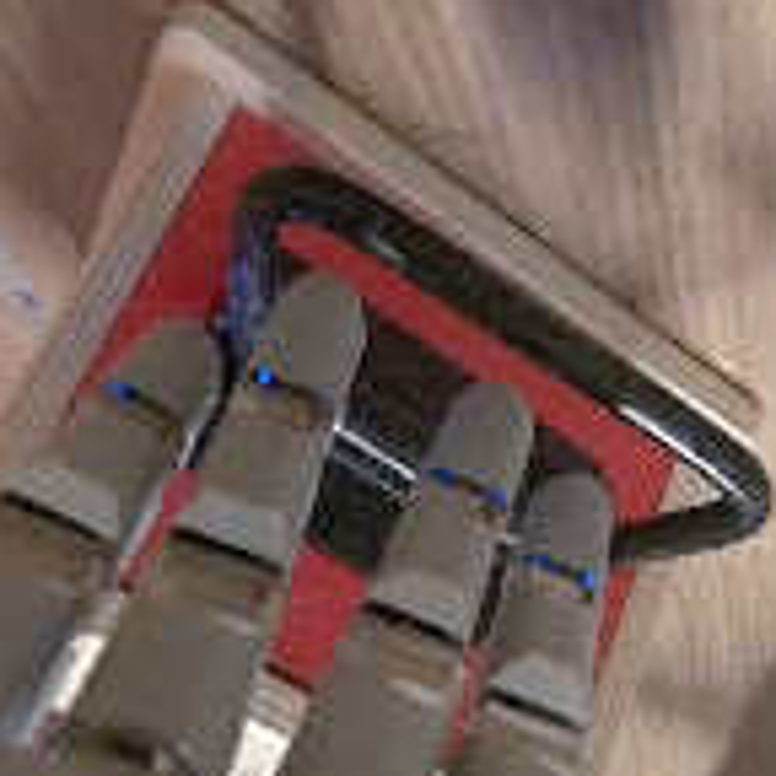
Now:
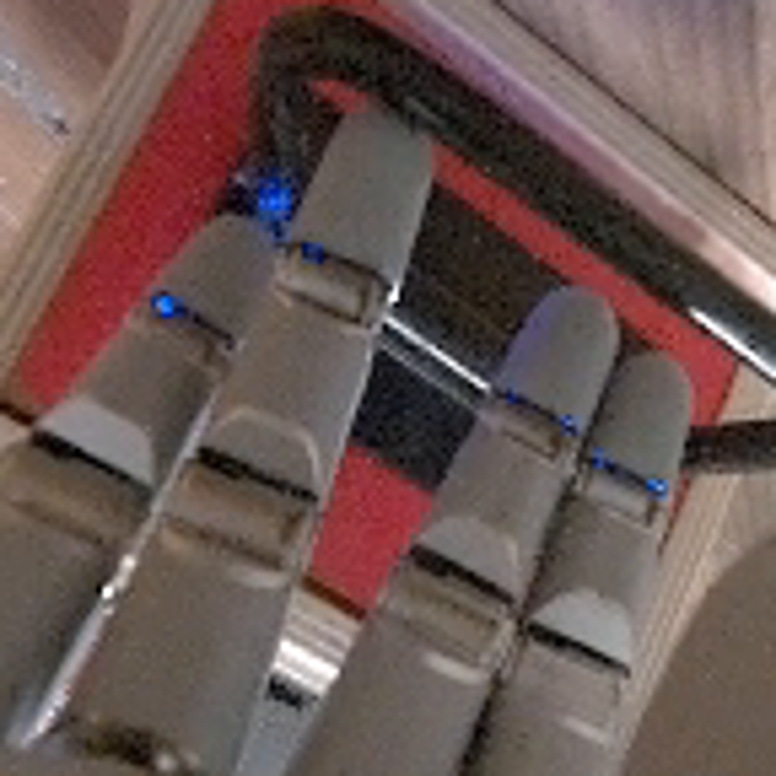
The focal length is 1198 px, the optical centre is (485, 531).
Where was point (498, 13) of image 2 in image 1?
[443, 177]
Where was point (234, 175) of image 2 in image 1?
[210, 318]
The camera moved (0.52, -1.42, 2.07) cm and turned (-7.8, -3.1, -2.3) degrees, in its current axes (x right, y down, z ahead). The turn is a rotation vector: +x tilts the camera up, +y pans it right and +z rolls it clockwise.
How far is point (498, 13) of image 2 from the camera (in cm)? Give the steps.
Same point in image 1: (443, 177)
Lens distortion: small, but non-square pixels can throw off triangulation
Depth ≈ 21.0 cm
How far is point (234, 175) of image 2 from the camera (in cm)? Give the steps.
Same point in image 1: (210, 318)
Lens distortion: small, but non-square pixels can throw off triangulation
Depth ≈ 19.6 cm
